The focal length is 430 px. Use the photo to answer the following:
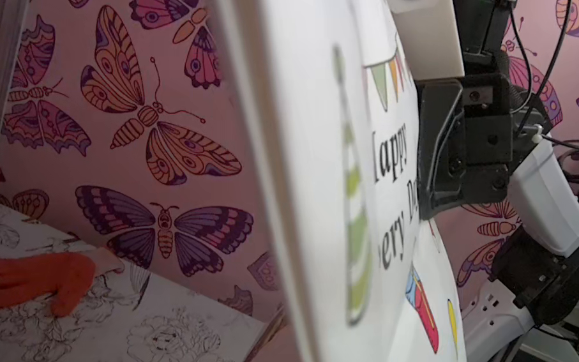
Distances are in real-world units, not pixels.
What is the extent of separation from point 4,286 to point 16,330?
7.7 cm

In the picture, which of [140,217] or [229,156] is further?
[140,217]

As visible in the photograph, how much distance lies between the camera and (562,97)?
0.630m

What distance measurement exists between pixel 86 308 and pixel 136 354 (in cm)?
10.9

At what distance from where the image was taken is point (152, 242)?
0.853 m

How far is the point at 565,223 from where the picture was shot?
1.316 feet

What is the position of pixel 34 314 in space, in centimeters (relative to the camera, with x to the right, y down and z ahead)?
(-33.1, 17.0, 66.1)

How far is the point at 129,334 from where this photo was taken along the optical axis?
67.6 cm

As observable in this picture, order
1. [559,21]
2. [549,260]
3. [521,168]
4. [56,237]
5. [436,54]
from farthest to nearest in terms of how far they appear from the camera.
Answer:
1. [56,237]
2. [559,21]
3. [549,260]
4. [521,168]
5. [436,54]

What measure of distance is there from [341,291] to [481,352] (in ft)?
1.548

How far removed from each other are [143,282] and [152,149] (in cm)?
21.2

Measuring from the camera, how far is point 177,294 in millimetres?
789

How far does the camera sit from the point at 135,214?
2.780ft

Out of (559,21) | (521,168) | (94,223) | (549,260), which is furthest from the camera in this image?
(94,223)

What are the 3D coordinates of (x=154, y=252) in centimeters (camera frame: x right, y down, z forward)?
(-23.5, 12.4, 85.6)

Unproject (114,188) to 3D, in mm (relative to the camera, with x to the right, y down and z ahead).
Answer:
(-296, 14, 843)

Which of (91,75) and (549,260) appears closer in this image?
(549,260)

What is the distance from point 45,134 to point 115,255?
0.231m

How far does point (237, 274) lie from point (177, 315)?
5.02 inches

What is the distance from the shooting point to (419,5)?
21.0 centimetres

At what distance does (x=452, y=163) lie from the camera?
20.5 centimetres

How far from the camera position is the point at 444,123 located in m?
0.193

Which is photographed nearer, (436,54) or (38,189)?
(436,54)
